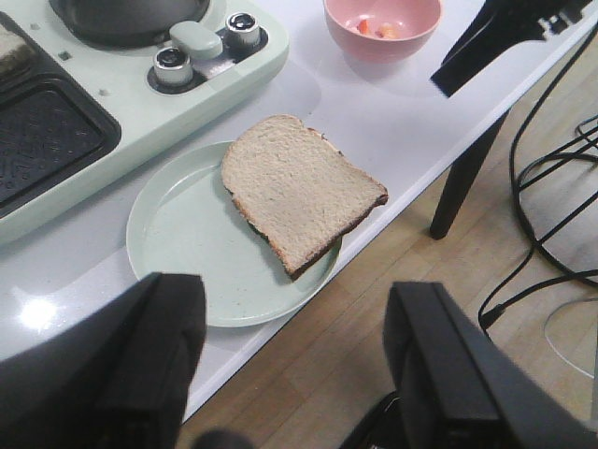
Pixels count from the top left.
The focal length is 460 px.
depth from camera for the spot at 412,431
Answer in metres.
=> approximately 0.091 m
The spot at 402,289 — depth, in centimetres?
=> approximately 10.7 cm
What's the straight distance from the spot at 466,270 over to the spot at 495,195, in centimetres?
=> approximately 28.2 cm
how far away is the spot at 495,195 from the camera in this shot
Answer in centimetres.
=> approximately 138.5 cm
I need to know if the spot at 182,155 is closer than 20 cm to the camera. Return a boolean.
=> false
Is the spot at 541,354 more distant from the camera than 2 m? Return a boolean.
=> false
